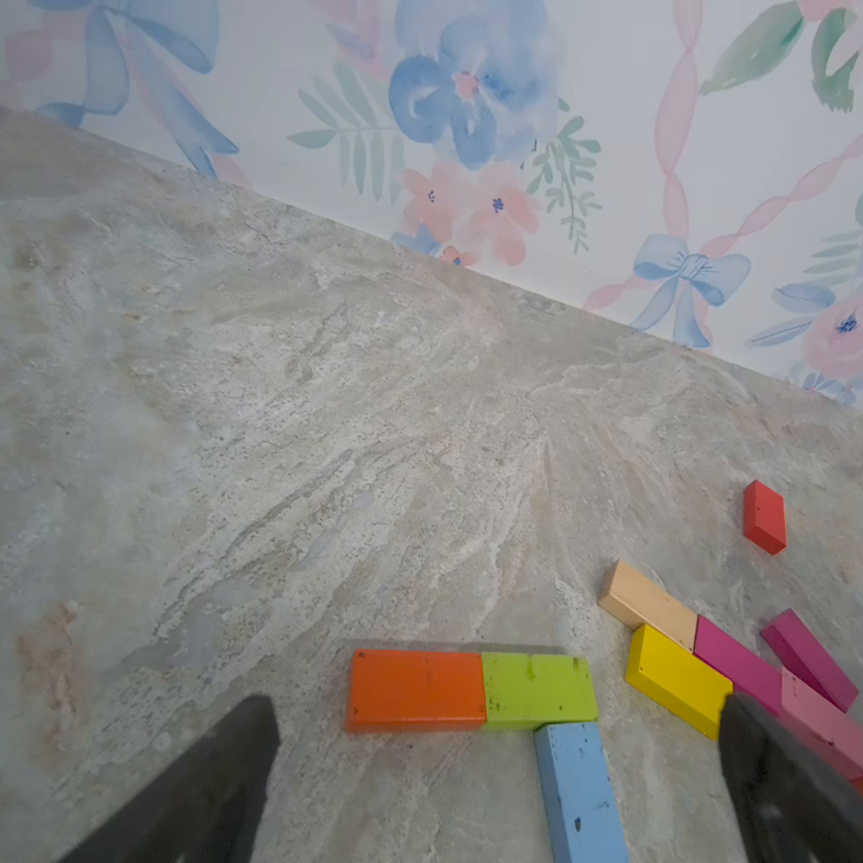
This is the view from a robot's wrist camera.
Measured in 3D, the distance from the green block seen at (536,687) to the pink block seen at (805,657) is 20 centimetres.
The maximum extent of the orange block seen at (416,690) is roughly 6 centimetres.
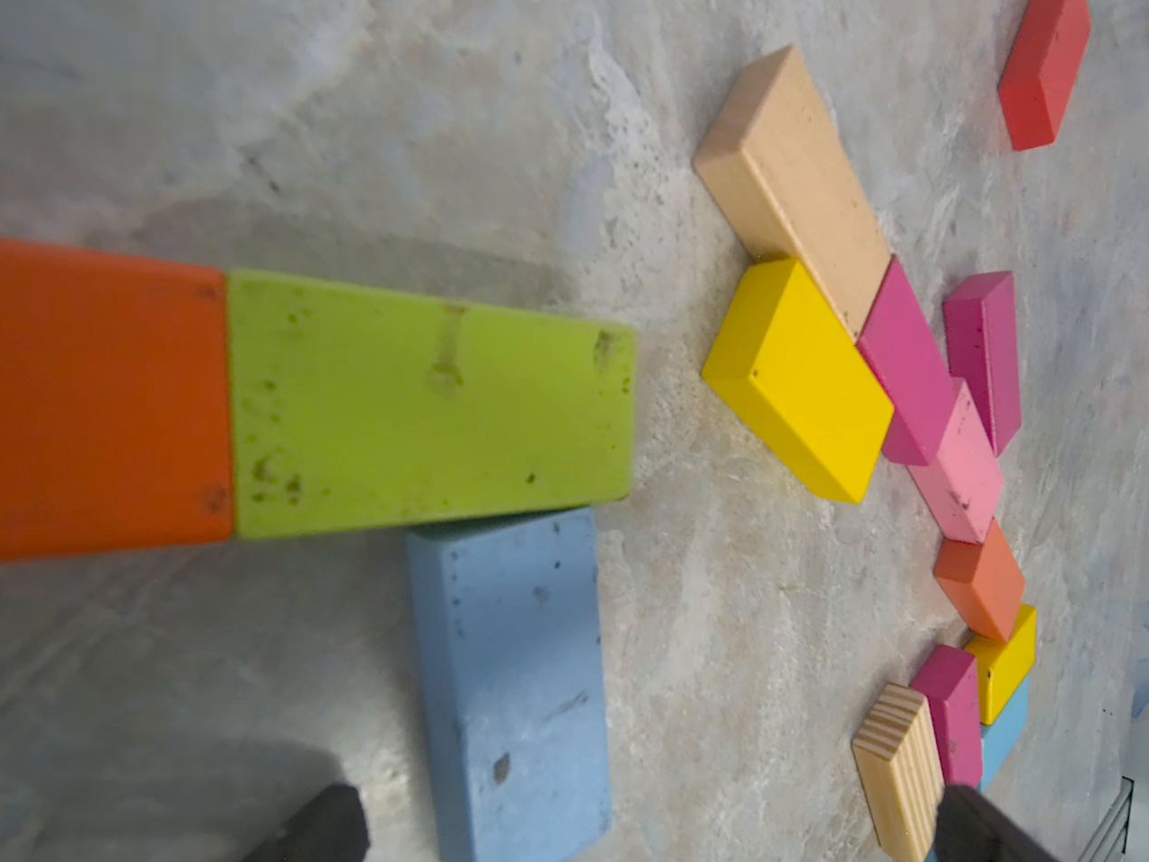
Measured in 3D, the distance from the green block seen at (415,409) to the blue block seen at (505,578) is 3 centimetres.
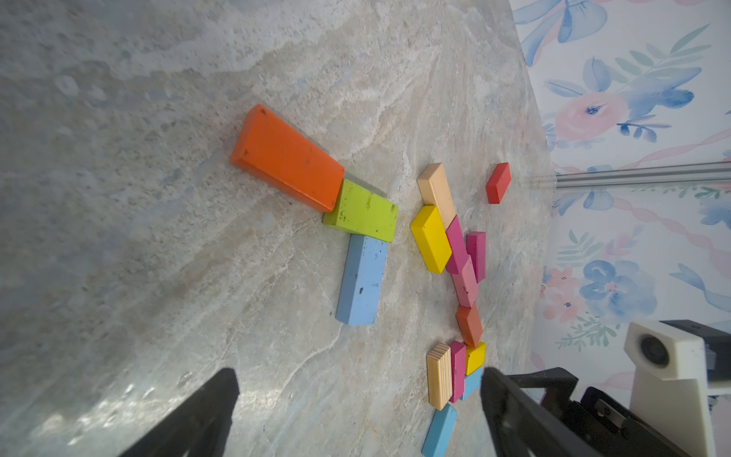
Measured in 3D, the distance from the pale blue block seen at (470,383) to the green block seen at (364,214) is 29 centimetres.
